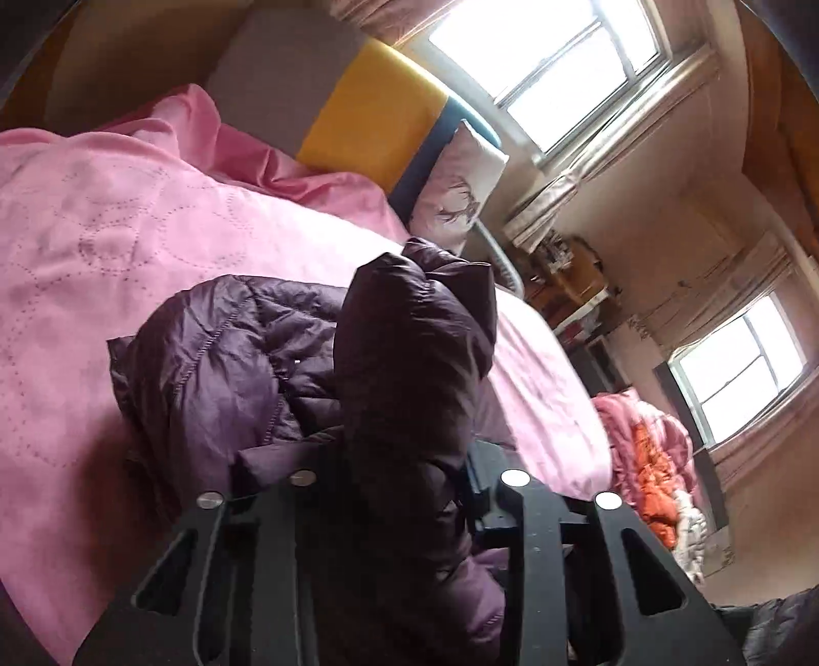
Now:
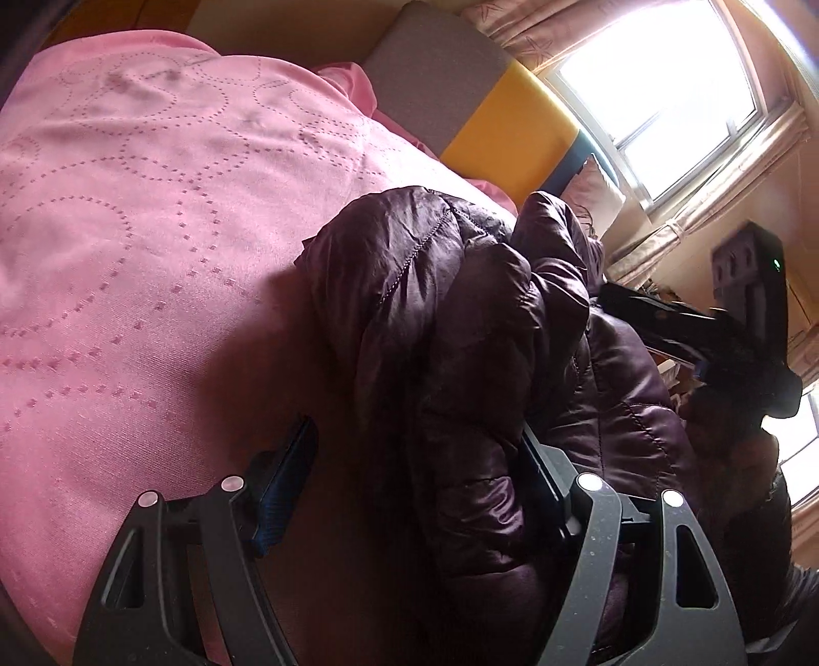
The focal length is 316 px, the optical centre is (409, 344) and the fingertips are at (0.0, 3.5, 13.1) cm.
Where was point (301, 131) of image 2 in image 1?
[80, 239]
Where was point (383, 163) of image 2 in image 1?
[157, 241]
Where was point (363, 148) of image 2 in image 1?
[139, 230]
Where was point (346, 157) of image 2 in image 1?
[116, 255]
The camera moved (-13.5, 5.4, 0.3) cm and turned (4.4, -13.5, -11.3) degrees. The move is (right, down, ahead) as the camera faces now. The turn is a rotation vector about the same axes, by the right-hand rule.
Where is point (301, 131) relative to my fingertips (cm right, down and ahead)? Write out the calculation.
In image 1: (80, 239)
Lens distortion: too large to triangulate
Depth ≈ 22.1 cm
Right of the camera ≈ -9.6 cm
Down from the camera ≈ -18.9 cm
Offset = (right, down, depth) − fingertips = (-9.6, -18.9, 22.1) − (0.0, 3.5, 13.1) = (-9.6, -22.4, 9.0) cm
Would the fingertips close on that exact spot? no
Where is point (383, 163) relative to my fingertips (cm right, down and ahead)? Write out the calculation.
In image 1: (157, 241)
Lens distortion: too large to triangulate
Depth ≈ 27.1 cm
Right of the camera ≈ -2.5 cm
Down from the camera ≈ -17.6 cm
Offset = (right, down, depth) − fingertips = (-2.5, -17.6, 27.1) − (0.0, 3.5, 13.1) = (-2.5, -21.1, 14.0) cm
Would the fingertips close on that exact spot? no
